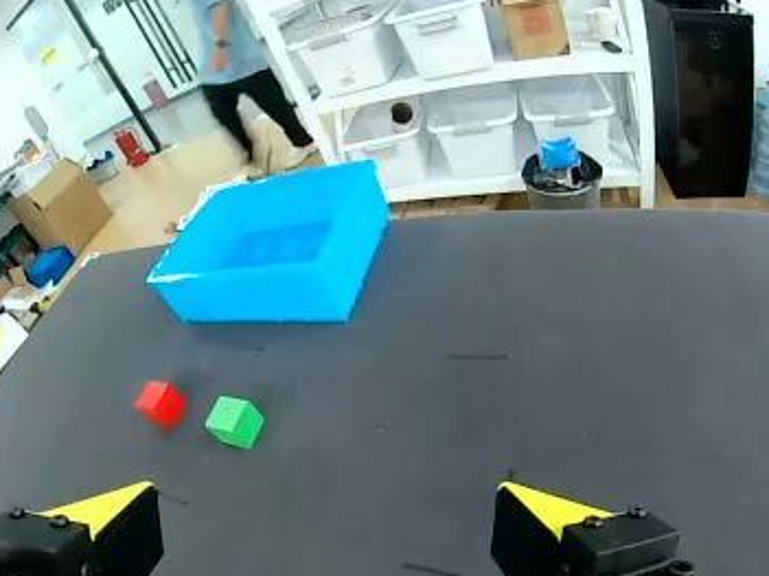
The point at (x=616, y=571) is 0.187 m above the table.
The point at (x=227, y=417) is 0.027 m above the table.
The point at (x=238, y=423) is 0.024 m above the table.
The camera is 0.273 m above the table.
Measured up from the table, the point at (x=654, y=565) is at 0.183 m.
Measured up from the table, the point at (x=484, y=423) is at 0.000 m.
